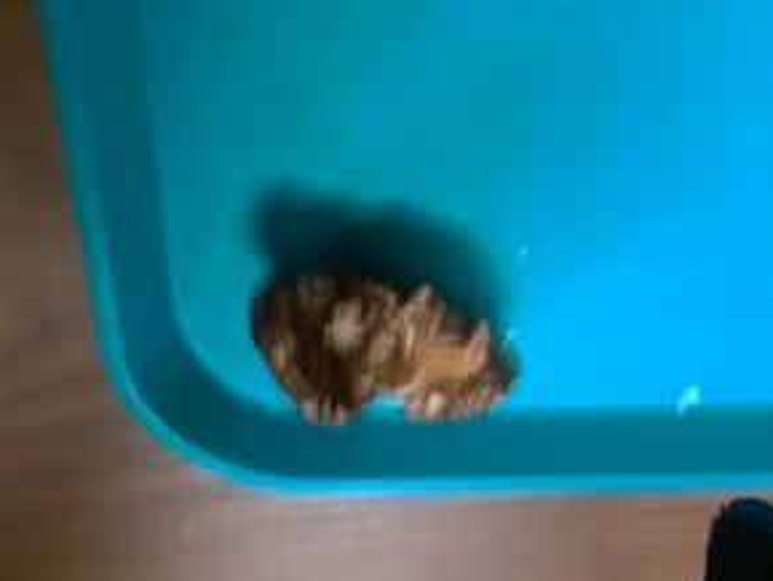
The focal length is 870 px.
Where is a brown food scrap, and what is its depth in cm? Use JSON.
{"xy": [359, 341], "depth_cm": 18.2}
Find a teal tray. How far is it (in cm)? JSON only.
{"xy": [645, 25], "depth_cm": 17.4}
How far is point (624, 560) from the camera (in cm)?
25.7
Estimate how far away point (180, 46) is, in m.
0.177
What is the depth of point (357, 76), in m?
0.180
